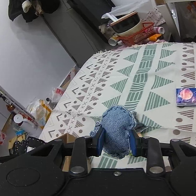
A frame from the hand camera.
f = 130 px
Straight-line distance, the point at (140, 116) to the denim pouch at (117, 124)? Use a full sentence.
A straight line from the point at (140, 116) to the denim pouch at (117, 124) would be 25.3 centimeters long.
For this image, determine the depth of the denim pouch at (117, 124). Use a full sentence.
The distance from the camera to the denim pouch at (117, 124) is 13.4 centimeters.
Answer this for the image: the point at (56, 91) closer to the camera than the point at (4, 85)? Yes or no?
no
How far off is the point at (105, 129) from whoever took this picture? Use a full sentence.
The camera is separated from the point at (105, 129) by 13.4 centimeters.
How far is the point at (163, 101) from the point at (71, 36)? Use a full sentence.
The distance separating the point at (163, 101) and the point at (71, 36) is roughly 142.5 centimeters.
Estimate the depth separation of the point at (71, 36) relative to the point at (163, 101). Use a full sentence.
The additional distance from the camera to the point at (71, 36), beyond the point at (163, 101), is 110.3 centimeters.
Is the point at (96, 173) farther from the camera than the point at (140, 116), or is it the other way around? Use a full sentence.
Of the point at (96, 173) and the point at (140, 116), the one sitting further away is the point at (140, 116).
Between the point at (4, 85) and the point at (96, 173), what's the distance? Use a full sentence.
The point at (4, 85) and the point at (96, 173) sit about 149.6 centimeters from each other.
